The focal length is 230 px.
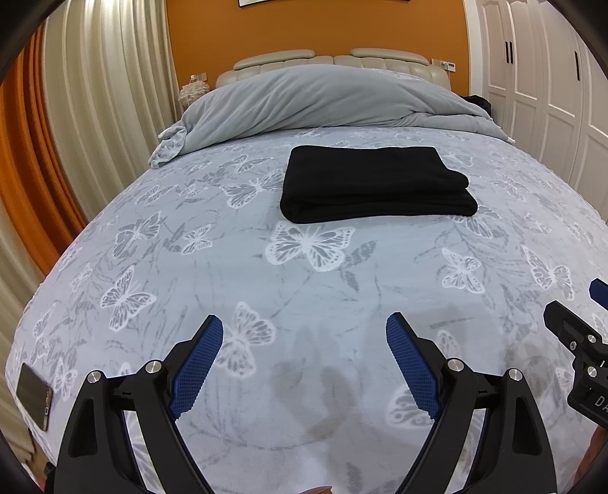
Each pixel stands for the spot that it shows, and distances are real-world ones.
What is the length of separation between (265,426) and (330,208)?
27.1cm

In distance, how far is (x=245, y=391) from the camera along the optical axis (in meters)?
0.166

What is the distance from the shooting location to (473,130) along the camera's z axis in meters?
0.803

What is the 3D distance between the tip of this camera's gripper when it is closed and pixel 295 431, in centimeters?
9.7

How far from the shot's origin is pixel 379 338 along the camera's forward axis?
0.631 ft

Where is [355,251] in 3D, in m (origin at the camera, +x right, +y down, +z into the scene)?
(0.060, -0.005, 0.279)

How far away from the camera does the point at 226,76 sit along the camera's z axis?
137.9 centimetres

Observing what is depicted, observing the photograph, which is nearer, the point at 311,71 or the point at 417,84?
the point at 311,71

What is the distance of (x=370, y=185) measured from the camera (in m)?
0.302

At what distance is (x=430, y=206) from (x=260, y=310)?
0.906 feet

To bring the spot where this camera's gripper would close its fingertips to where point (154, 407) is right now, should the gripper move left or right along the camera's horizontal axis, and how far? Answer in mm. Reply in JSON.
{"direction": "left", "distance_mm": 45}

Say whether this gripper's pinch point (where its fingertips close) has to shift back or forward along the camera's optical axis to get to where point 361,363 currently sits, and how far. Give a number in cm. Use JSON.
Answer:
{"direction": "forward", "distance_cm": 4.6}

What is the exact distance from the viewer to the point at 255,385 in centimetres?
17.1

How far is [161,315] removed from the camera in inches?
9.04

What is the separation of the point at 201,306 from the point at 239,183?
316 millimetres

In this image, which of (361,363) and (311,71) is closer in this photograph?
(361,363)

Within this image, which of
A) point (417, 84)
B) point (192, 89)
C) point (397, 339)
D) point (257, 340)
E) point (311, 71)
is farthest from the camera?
point (192, 89)

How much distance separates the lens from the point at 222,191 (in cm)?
45.4

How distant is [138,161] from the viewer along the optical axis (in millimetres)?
1306

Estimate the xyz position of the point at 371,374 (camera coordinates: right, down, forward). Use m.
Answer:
(0.053, 0.097, 0.169)

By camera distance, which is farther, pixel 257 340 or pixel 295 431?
pixel 257 340

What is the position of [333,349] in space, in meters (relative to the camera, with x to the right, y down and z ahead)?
(0.024, 0.080, 0.191)

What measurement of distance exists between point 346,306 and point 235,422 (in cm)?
14.7

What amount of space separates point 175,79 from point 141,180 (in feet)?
5.854

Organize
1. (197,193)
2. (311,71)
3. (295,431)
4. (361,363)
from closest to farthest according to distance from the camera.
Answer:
(295,431) < (361,363) < (197,193) < (311,71)

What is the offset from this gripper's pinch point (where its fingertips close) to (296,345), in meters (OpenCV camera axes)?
(-0.007, 0.045, 0.066)

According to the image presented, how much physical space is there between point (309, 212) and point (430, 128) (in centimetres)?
88.5
